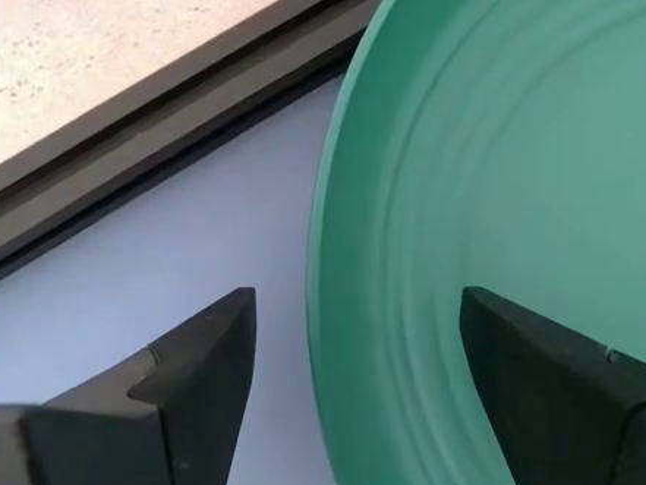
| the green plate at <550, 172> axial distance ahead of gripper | 2.7 centimetres |
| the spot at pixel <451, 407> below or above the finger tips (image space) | below |
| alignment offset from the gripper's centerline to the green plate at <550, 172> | 5.2 centimetres right, 2.8 centimetres up |
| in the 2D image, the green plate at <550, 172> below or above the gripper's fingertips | above |
